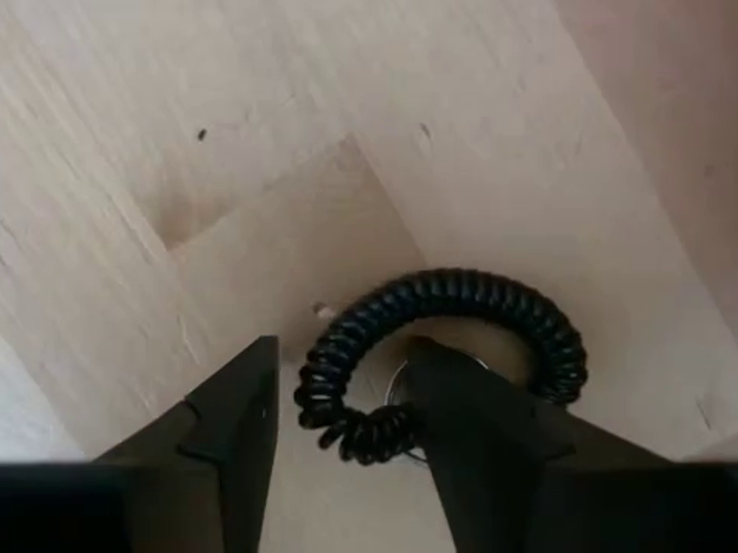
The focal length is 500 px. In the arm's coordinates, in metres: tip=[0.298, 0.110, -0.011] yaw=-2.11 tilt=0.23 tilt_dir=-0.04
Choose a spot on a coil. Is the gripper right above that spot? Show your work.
Coil: at (337, 403)
Going straight down, the gripper lands at: (352, 359)
Gap right in the picture ~ -0.003 m
Gap up in the picture ~ -0.007 m
Picture right, in the arm's axes = (cos(yaw), sin(yaw)) = (cos(-2.11), sin(-2.11)) = (-0.513, -0.858)
Picture up, in the arm's axes = (-sin(yaw), cos(yaw)) = (0.858, -0.513)
Move = gap right * picture right + gap up * picture up = -0.003 * (-0.513, -0.858) + (-0.007) * (0.858, -0.513) = (-0.004, 0.006) m
New position = tip + move = (0.298, 0.110) + (-0.004, 0.006) = (0.294, 0.116) m
Length of the move = sqrt((-0.004)**2 + 0.006**2) = 0.007 m
Lined up (within 0.02 m)? 0.007 < 0.02, so yes
